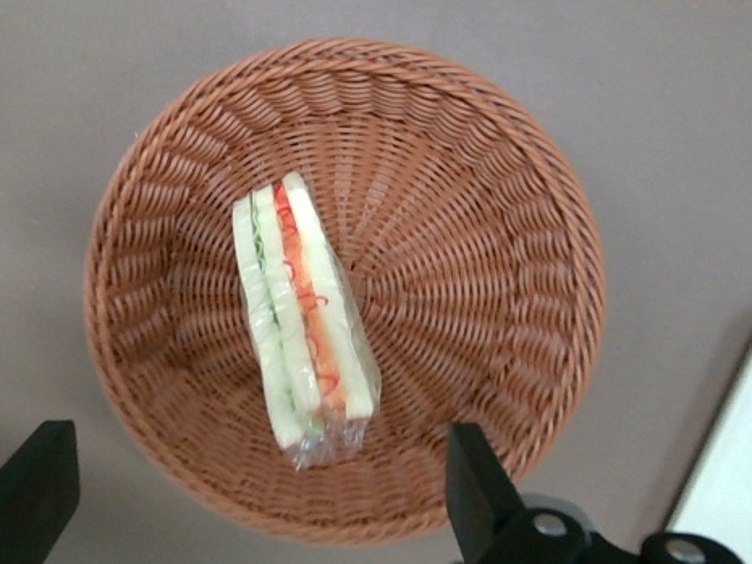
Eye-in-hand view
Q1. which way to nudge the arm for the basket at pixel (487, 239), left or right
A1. right

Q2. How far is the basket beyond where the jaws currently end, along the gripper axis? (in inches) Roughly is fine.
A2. approx. 9 in

